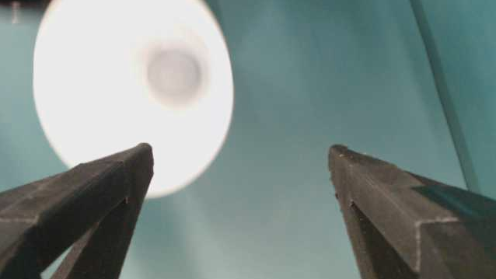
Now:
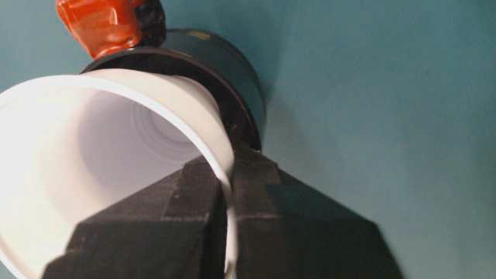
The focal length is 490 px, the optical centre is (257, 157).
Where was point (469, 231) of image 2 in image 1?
[352, 68]
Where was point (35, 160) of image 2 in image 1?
out of view
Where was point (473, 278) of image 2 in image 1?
[366, 120]
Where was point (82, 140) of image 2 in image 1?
out of view
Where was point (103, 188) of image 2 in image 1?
out of view
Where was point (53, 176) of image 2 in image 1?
out of view
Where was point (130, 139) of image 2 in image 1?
out of view
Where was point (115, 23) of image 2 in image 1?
out of view
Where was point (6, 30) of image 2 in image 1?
out of view
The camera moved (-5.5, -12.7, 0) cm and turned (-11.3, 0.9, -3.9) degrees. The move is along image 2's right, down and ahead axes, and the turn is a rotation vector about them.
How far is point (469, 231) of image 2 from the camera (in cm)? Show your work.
Same point in image 1: (352, 68)
Lens distortion: small
Corrected for the turn = (352, 68) rotated by (11.3, -0.9, 3.9) degrees = (359, -29)
Parallax in y = -29 - 231 = -260 px
Pixels from centre = -29 - 157 = -186 px
Depth = (focal length * move down - pixels from centre * move ahead) / parallax = (490 * (-12.7) - (-186) * 0) / (-260) = (-6223 - 0) / (-260) = -6223 / (-260) = 23.9 cm
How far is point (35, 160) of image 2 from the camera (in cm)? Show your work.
Same point in image 1: out of view, so can't triangulate
Estimated depth: about 13.9 cm
